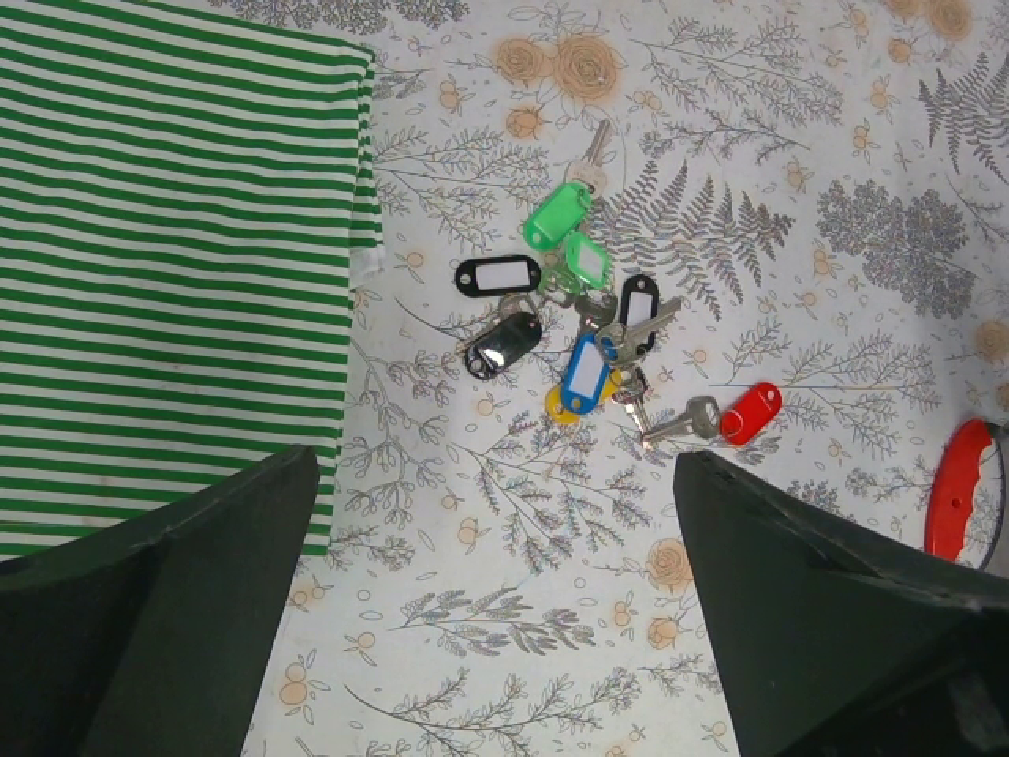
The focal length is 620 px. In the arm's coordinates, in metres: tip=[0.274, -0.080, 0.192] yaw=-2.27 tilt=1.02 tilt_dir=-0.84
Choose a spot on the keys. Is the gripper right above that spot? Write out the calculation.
Keys: pixel (593, 309)
Where the gripper would land: (421, 463)
Gap right in the picture ≈ 0.096 m
Gap up in the picture ≈ 0.088 m
Picture right, in the arm's axes = (cos(yaw), sin(yaw)) = (cos(-2.27), sin(-2.27)) = (-0.644, -0.765)
Picture up, in the arm's axes = (-sin(yaw), cos(yaw)) = (0.765, -0.644)
Move = gap right × picture right + gap up × picture up = 0.096 × (-0.644, -0.765) + 0.088 × (0.765, -0.644) = (0.005, -0.130) m
Target = tip + move = (0.274, -0.080) + (0.005, -0.130) = (0.279, -0.210) m
Length of the move = √(0.005² + (-0.130)²) = 0.130 m
Lined up (within 0.02 m)? 0.130 ≥ 0.02, so no
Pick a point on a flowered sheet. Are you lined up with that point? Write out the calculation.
Flowered sheet: pixel (519, 663)
Where the gripper would land: (421, 463)
Gap right in the picture ≈ 0.054 m
Gap up in the picture ≈ -0.106 m
Picture right, in the arm's axes = (cos(yaw), sin(yaw)) = (cos(-2.27), sin(-2.27)) = (-0.644, -0.765)
Picture up, in the arm's axes = (-sin(yaw), cos(yaw)) = (0.765, -0.644)
Move = gap right × picture right + gap up × picture up = 0.054 × (-0.644, -0.765) + (-0.106) × (0.765, -0.644) = (-0.116, 0.027) m
Target = tip + move = (0.274, -0.080) + (-0.116, 0.027) = (0.158, -0.053) m
Length of the move = √((-0.116)² + 0.027²) = 0.119 m
Lined up (within 0.02 m)? 0.119 ≥ 0.02, so no
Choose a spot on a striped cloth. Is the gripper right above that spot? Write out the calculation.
Striped cloth: pixel (174, 267)
Where the gripper would land: (421, 463)
Gap right in the picture ≈ -0.125 m
Gap up in the picture ≈ 0.095 m
Picture right, in the arm's axes = (cos(yaw), sin(yaw)) = (cos(-2.27), sin(-2.27)) = (-0.644, -0.765)
Picture up, in the arm's axes = (-sin(yaw), cos(yaw)) = (0.765, -0.644)
Move = gap right × picture right + gap up × picture up = -0.125 × (-0.644, -0.765) + 0.095 × (0.765, -0.644) = (0.153, 0.034) m
Target = tip + move = (0.274, -0.080) + (0.153, 0.034) = (0.427, -0.046) m
Length of the move = √(0.153² + 0.034²) = 0.157 m
Lined up (within 0.02 m)? 0.157 ≥ 0.02, so no
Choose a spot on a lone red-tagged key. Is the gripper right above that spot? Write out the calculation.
Lone red-tagged key: pixel (733, 415)
Where the gripper would land: (421, 463)
Gap right in the picture ≈ 0.182 m
Gap up in the picture ≈ 0.029 m
Picture right, in the arm's axes = (cos(yaw), sin(yaw)) = (cos(-2.27), sin(-2.27)) = (-0.644, -0.765)
Picture up, in the arm's axes = (-sin(yaw), cos(yaw)) = (0.765, -0.644)
Move = gap right × picture right + gap up × picture up = 0.182 × (-0.644, -0.765) + 0.029 × (0.765, -0.644) = (-0.095, -0.158) m
Target = tip + move = (0.274, -0.080) + (-0.095, -0.158) = (0.179, -0.238) m
Length of the move = √((-0.095)² + (-0.158)²) = 0.184 m
Lined up (within 0.02 m)? 0.184 ≥ 0.02, so no
